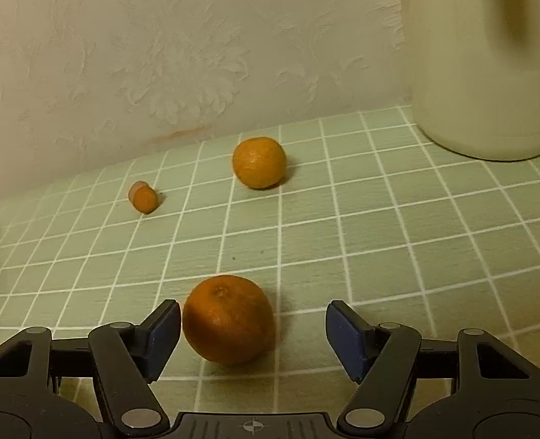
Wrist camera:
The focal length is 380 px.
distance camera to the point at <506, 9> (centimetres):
16.6
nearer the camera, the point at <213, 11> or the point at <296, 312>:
point at <296, 312>
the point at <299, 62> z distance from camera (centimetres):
33.6
